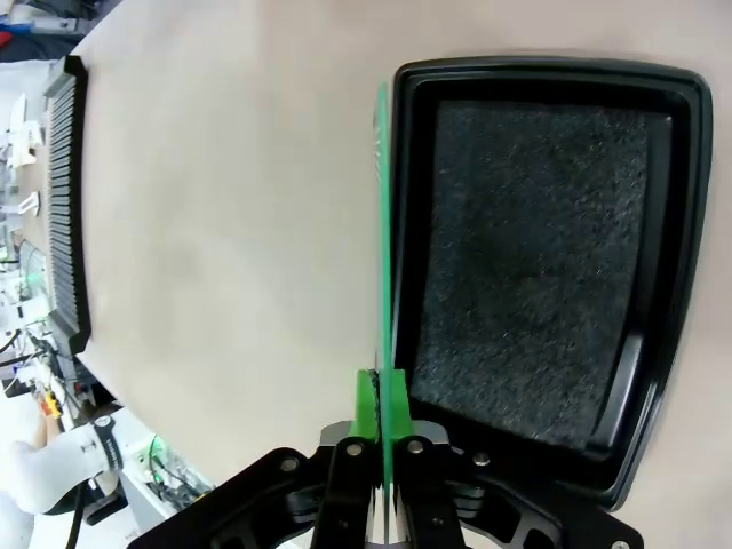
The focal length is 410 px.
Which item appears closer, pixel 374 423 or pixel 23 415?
pixel 374 423

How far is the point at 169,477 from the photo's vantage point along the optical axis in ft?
2.586

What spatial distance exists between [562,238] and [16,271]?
2863 mm

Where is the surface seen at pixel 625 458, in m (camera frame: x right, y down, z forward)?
(0.118, 0.080, 0.151)

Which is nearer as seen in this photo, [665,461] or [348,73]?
[665,461]

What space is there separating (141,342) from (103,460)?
48.1 centimetres

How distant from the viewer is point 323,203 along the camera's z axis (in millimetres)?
251

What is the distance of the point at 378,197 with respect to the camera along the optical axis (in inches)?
8.99

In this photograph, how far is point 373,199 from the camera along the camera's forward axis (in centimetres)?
23.0

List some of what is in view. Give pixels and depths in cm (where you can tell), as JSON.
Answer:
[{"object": "board", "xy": [383, 229]}, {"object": "tray", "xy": [675, 287], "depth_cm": 13.4}]

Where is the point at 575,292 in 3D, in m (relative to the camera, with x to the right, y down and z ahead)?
(0.091, 0.004, 0.164)

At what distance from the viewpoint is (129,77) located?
0.389m

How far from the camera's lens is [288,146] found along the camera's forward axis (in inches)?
10.27

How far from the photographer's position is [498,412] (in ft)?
0.634

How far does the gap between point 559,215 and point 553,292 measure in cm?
3.4

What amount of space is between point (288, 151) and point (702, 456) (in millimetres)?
302

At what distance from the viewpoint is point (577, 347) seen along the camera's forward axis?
16.7 cm

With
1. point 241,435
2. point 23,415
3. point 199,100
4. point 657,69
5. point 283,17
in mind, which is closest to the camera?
point 657,69
